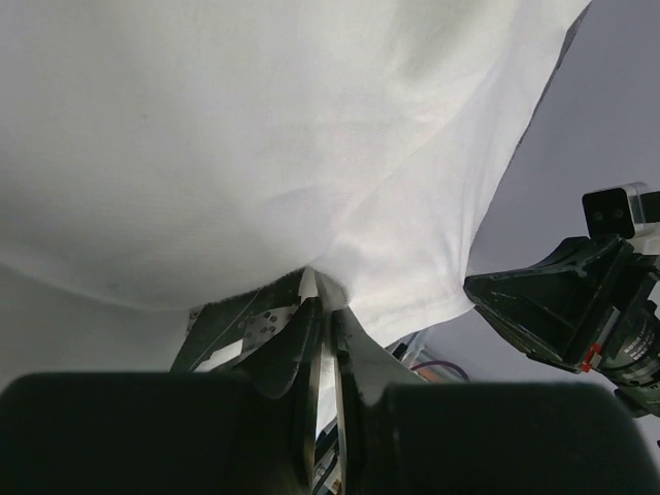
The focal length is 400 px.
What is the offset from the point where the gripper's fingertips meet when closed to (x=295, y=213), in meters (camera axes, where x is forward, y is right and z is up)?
(-0.035, -0.008, 0.030)

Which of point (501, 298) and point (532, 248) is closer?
point (501, 298)

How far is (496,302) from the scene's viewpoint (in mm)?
274

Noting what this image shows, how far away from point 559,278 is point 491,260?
0.354 meters

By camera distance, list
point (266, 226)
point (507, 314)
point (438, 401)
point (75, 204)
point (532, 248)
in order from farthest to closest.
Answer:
point (532, 248) → point (507, 314) → point (266, 226) → point (75, 204) → point (438, 401)

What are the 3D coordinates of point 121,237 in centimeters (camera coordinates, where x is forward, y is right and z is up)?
(7.3, -3.8, 0.2)

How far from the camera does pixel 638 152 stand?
0.431 meters

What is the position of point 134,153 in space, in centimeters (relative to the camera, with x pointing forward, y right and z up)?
(6.7, -3.3, 1.7)

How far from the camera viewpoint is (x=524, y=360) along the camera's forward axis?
2.234 ft

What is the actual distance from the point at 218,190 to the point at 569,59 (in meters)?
0.464

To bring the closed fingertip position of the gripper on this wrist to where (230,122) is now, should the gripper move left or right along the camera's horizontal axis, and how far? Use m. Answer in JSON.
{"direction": "left", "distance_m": 0.018}

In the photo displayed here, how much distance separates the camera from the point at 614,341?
266mm

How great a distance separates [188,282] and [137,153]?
1.46 inches

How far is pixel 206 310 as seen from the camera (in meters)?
0.112

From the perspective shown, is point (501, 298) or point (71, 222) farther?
point (501, 298)

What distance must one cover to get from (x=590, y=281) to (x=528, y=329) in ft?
0.191

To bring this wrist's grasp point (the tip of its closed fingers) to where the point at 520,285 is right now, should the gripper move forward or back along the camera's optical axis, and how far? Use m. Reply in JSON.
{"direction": "forward", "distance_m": 0.129}

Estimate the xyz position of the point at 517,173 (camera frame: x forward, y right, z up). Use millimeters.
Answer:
(507, 235, 98)

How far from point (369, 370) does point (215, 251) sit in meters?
0.046

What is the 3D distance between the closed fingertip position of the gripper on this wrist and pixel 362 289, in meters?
0.031

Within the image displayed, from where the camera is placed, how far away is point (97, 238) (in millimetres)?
69

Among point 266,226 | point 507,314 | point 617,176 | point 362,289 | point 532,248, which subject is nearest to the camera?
point 266,226

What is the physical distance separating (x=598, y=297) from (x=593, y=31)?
0.932ft

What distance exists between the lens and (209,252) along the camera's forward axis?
0.095m

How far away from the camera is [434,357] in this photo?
2.657 ft

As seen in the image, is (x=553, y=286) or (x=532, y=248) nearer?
(x=553, y=286)

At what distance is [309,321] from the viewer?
4.77 inches
